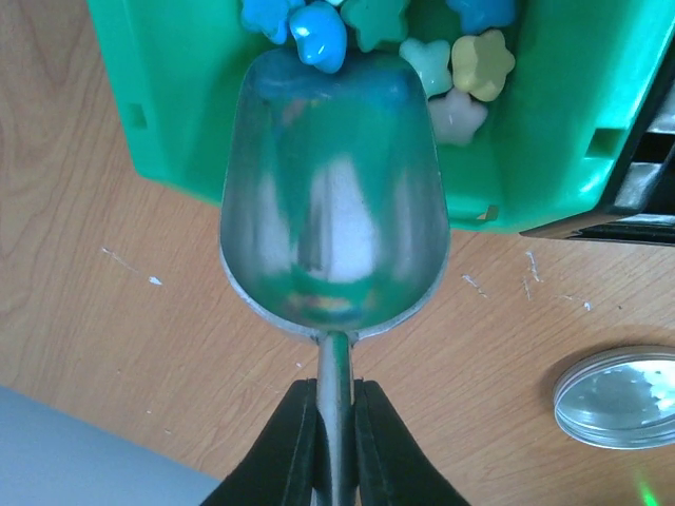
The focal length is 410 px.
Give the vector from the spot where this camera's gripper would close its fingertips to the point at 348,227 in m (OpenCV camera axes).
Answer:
(0.003, -0.041, 0.002)

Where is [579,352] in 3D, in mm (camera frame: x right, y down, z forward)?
(142, 56, 236)

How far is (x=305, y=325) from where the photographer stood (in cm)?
9.1

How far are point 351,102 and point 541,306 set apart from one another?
0.166 m

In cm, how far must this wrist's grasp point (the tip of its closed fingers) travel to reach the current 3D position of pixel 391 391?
20.0

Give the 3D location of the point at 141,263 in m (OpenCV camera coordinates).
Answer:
(-0.114, 0.005, 0.244)

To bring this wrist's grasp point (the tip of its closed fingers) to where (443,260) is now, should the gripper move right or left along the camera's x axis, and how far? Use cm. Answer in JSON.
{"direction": "right", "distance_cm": 2.6}

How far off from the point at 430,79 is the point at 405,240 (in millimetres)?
78

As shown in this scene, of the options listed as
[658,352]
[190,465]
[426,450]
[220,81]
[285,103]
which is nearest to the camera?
[285,103]

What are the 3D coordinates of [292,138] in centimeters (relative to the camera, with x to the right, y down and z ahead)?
(-1.1, -3.0, 10.7)

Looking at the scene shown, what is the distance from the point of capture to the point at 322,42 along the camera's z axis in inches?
5.35

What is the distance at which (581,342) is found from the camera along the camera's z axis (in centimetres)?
23.1

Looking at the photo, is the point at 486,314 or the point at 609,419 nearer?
the point at 486,314

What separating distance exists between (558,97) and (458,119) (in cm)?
5.1

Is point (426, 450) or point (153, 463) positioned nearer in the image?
point (426, 450)

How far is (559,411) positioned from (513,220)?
0.599ft

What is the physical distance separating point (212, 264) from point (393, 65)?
153 millimetres

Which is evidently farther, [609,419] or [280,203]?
[609,419]

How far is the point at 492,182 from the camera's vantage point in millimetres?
146

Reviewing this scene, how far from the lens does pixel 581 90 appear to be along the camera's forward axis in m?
0.094

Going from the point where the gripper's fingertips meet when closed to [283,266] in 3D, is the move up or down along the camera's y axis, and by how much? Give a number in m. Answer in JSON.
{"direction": "up", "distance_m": 0.032}

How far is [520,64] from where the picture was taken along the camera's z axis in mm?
137

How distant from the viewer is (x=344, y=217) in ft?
0.321

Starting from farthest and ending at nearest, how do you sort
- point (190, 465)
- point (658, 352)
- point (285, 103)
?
1. point (190, 465)
2. point (658, 352)
3. point (285, 103)

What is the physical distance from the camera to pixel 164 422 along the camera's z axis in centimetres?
35.7

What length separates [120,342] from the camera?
295mm

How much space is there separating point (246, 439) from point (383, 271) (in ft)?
1.021
